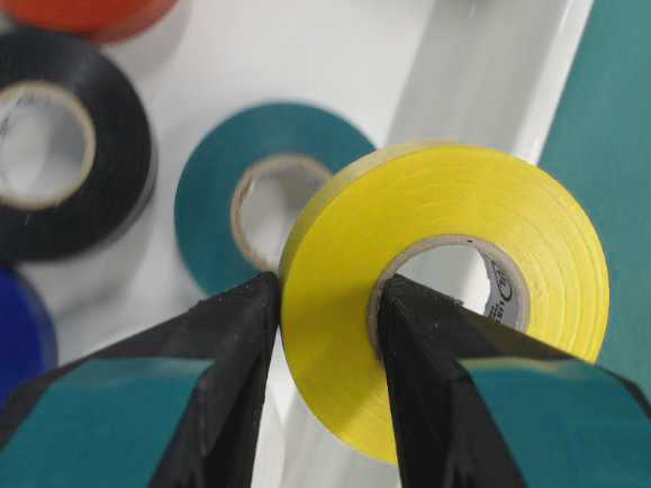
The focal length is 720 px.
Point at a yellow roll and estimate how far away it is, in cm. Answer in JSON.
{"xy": [410, 193], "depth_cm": 13.2}
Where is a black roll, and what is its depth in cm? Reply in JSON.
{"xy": [8, 231], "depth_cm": 21.7}
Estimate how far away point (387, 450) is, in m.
0.145
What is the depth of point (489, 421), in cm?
7.7
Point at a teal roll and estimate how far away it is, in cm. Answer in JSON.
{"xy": [263, 132], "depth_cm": 22.9}
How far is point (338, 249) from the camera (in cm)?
13.5
